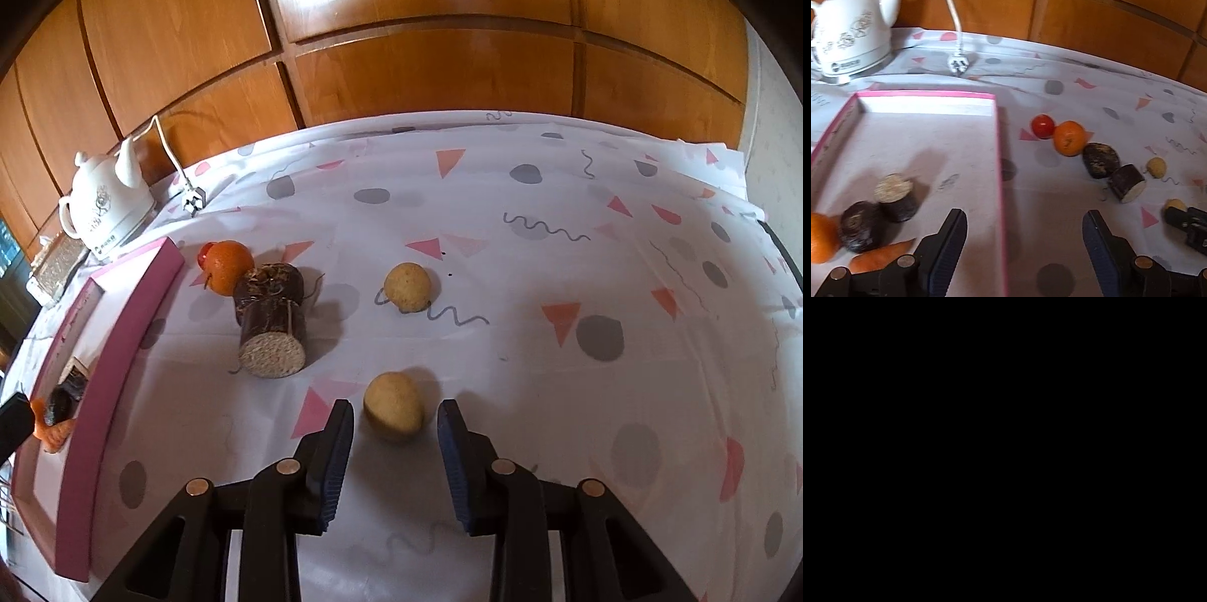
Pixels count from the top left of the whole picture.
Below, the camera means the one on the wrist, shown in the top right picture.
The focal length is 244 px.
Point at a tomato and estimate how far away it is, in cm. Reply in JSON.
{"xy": [1042, 126], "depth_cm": 28.1}
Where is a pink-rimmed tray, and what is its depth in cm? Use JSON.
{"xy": [963, 153], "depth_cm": 24.8}
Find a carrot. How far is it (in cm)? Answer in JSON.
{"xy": [879, 255], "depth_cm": 13.9}
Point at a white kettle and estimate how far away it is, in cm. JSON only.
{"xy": [850, 35], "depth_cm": 28.2}
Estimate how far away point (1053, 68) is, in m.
0.438
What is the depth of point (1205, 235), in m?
0.142
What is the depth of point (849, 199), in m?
0.180
